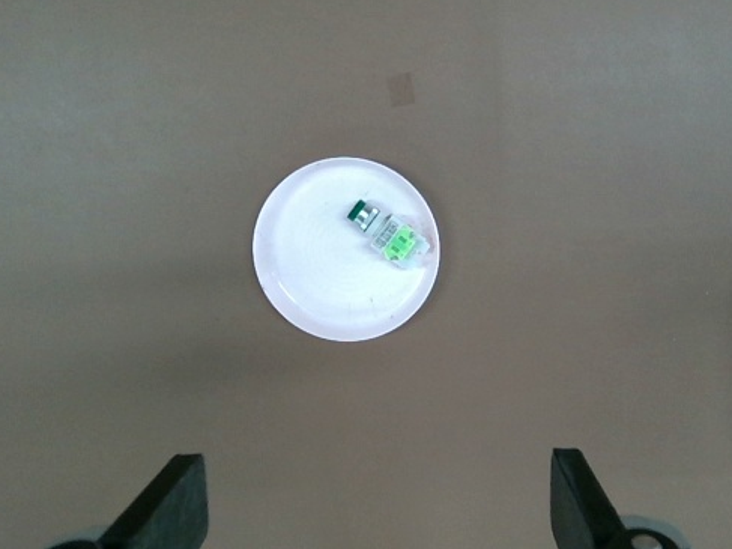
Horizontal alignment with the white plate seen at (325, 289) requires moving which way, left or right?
left

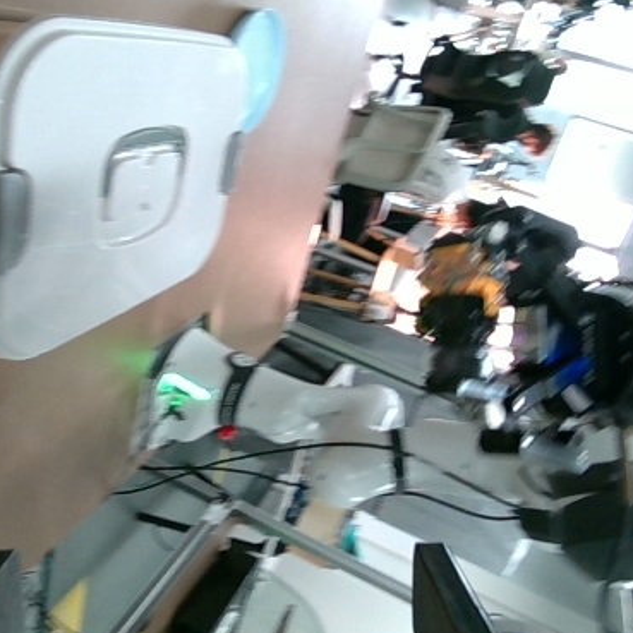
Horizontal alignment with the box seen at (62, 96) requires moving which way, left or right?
left

